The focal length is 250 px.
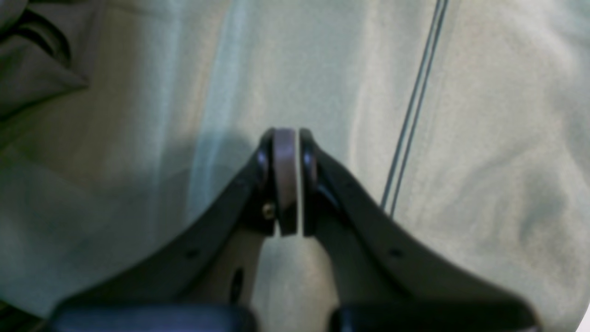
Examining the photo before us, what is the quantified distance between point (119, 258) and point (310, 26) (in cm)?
17.3

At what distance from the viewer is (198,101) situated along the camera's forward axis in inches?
5.77

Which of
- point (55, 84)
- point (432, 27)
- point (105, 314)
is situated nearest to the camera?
point (105, 314)

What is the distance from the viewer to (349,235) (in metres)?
0.07

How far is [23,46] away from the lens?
0.11 m

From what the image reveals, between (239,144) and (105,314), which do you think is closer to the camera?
(105,314)

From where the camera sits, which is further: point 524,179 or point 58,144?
point 524,179

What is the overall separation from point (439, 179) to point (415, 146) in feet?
0.09

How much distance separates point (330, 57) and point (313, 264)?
5.00 inches

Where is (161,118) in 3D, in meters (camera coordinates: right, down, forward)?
(-0.077, -0.027, 0.144)

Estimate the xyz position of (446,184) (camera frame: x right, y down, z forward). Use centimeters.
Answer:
(9.7, 1.2, 16.2)

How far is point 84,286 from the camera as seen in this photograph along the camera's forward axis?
0.13 m

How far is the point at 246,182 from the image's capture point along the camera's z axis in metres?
0.09

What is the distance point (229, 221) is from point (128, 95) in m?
0.12

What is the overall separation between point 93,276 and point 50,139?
0.253 ft

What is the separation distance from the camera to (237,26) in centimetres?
15.1

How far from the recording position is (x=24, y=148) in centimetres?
13.3

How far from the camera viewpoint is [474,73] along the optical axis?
0.17 m

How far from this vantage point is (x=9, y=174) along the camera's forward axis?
131 mm

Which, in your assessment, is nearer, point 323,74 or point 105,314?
point 105,314

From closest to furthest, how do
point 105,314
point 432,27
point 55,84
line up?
point 105,314
point 55,84
point 432,27

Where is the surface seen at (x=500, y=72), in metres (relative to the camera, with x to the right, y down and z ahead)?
(0.140, -0.064, 0.171)

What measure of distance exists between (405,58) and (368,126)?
0.168 feet
